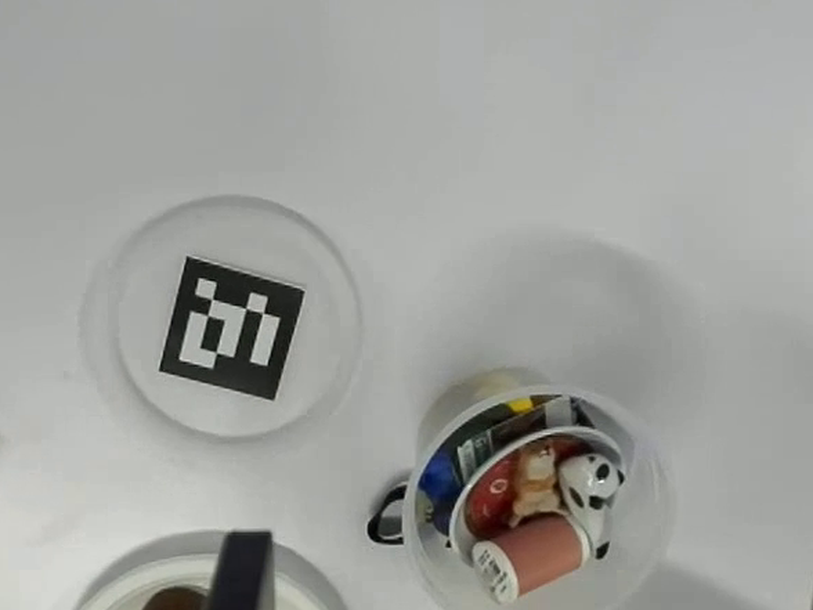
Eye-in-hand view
In this photo, the way the round translucent plastic lid must go, left or right, to reach the reddish roll is right.
In image terms, the vertical direction the round translucent plastic lid must move to reach the reddish roll is down.
